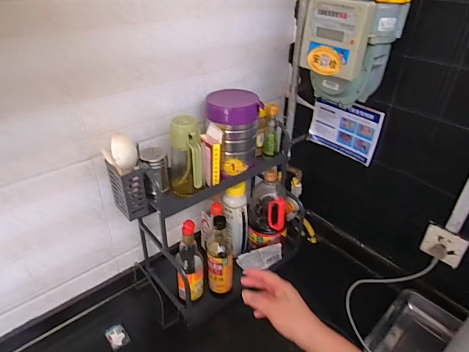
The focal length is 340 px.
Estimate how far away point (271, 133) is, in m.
0.874
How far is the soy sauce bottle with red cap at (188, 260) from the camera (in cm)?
83.2
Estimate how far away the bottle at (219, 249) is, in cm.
85.6
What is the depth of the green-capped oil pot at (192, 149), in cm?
74.2
